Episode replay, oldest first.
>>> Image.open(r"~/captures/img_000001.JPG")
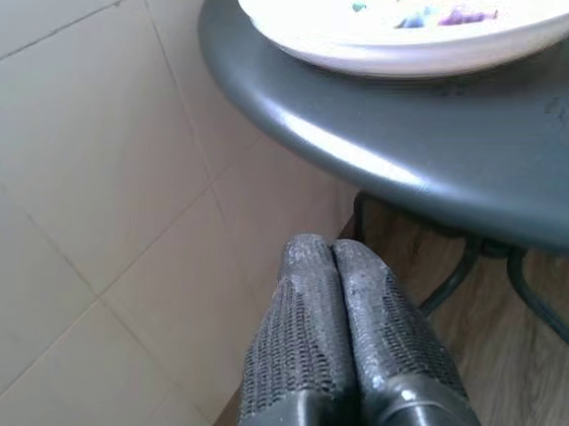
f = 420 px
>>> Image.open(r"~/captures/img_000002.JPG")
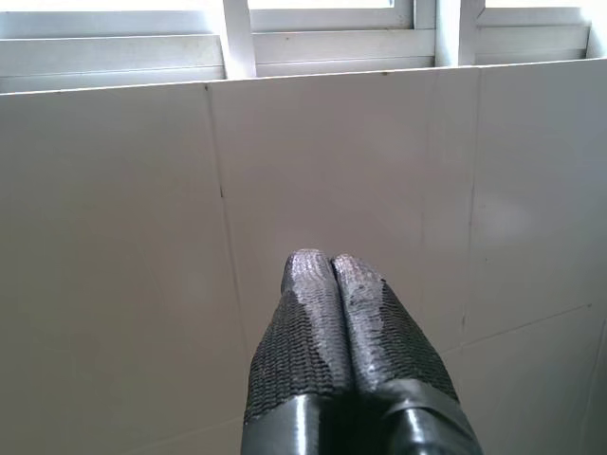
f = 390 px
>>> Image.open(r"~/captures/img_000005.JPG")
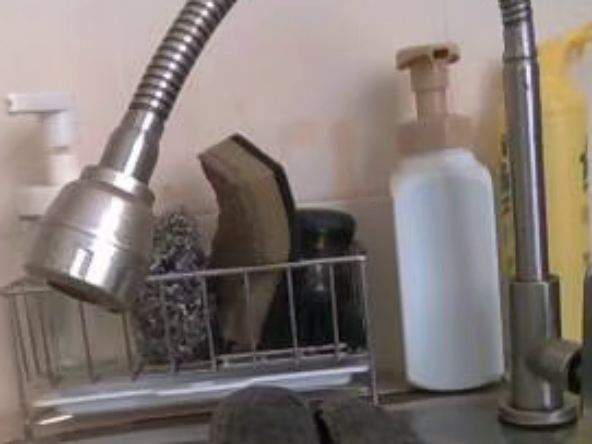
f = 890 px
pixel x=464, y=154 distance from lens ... 48.4 centimeters
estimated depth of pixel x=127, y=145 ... 29.7 centimeters
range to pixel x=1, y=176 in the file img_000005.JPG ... 52.9 centimeters
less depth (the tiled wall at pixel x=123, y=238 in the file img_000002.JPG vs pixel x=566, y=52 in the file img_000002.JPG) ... The tiled wall at pixel x=123, y=238 in the file img_000002.JPG
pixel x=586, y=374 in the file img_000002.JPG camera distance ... 43.9 centimeters
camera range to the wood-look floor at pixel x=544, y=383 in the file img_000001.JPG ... 76.4 centimeters
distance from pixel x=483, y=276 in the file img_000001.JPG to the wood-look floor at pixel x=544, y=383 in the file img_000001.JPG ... 25.6 centimeters
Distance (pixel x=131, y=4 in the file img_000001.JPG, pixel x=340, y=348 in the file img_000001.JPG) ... 40.6 centimeters
